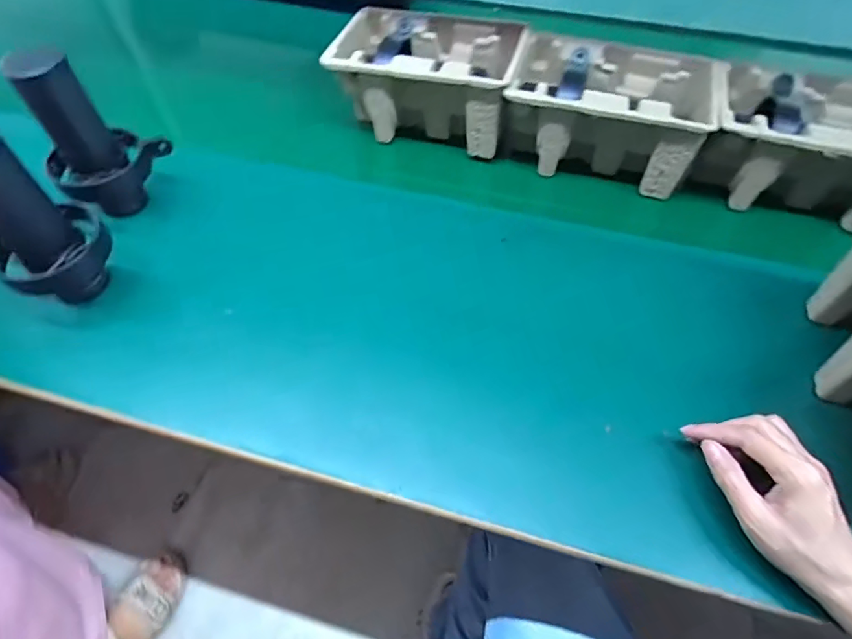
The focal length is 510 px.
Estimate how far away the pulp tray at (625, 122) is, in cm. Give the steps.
Edge pixels: (504, 91), (718, 129)
Physical size ≈ 25.6 cm
Size in pixels = sqrt((718 - 504)^2 + (129 - 91)^2) = 217 px
Depth = focal length * physical size / size in pixels = 510 * 25.6 / 217 = 60.2 cm
